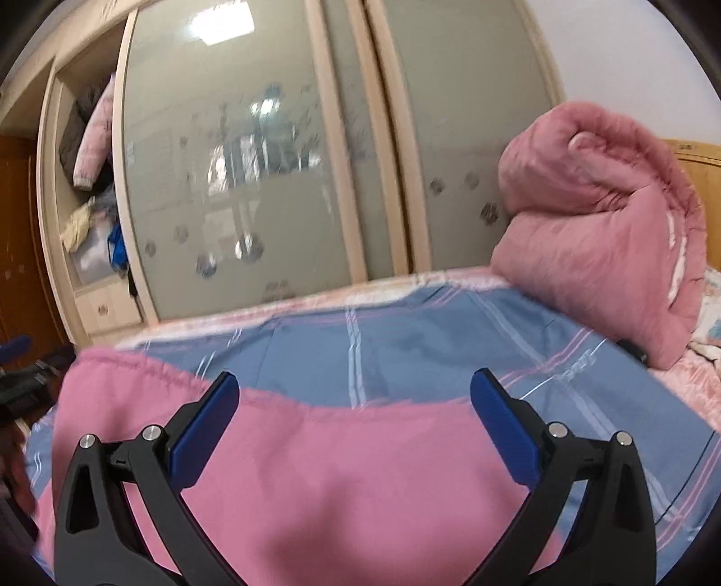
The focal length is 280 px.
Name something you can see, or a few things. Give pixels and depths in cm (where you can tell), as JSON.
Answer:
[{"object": "wooden headboard", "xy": [703, 171]}, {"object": "rolled pink quilt", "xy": [603, 234]}, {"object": "sheet", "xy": [405, 351], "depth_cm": 49.2}]

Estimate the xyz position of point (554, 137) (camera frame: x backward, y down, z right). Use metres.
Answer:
(-0.386, -0.312, 0.396)

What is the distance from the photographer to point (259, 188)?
0.764m

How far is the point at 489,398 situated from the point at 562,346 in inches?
16.03

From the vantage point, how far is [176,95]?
0.602m

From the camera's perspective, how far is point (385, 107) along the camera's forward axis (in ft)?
2.486

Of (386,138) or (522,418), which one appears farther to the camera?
(386,138)

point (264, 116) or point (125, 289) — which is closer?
point (264, 116)

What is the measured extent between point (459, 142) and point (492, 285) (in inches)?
19.83

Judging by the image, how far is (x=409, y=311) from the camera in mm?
627

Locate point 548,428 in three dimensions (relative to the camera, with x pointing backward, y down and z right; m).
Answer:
(-0.063, 0.042, 0.059)

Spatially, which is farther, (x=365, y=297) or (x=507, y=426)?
(x=365, y=297)

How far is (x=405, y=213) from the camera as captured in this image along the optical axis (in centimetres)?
88.1

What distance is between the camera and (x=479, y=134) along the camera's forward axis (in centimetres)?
79.6

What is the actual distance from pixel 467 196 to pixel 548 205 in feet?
1.239

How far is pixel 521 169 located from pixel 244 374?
0.749 metres

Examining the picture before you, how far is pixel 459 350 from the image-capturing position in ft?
1.528

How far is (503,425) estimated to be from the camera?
0.262 ft
